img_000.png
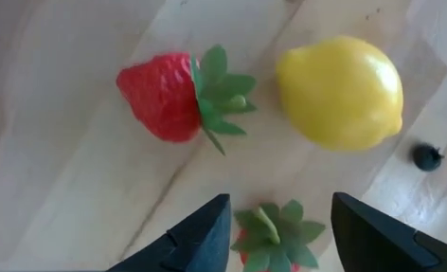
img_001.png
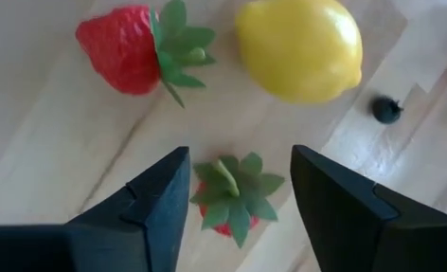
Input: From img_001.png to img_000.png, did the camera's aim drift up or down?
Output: up
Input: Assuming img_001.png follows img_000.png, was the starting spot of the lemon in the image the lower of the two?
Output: yes
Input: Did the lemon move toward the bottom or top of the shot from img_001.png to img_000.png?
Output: bottom
